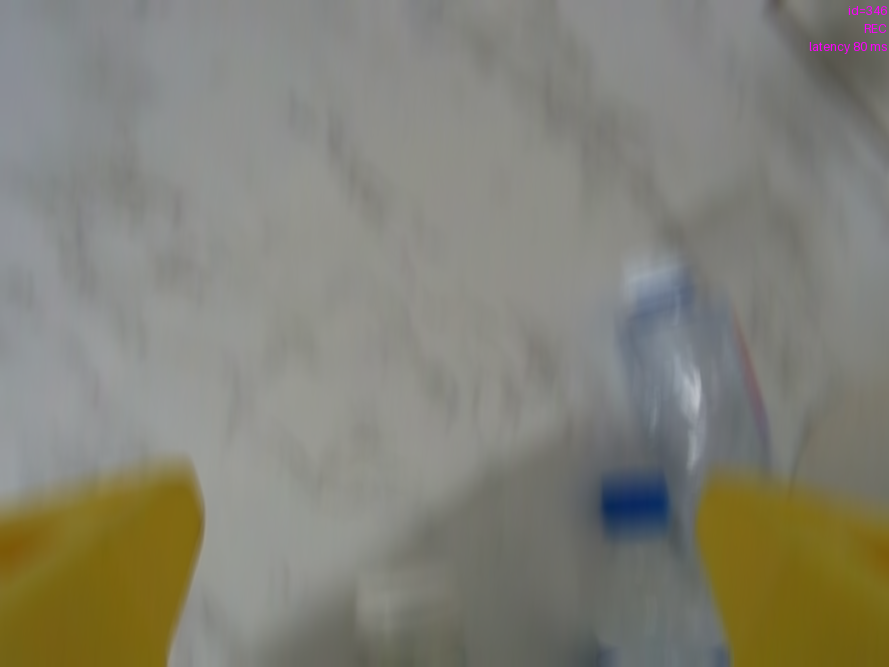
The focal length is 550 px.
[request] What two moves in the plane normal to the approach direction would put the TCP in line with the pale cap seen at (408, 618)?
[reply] left: 14 millimetres, down: 110 millimetres
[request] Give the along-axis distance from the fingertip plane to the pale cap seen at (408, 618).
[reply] about 48 millimetres
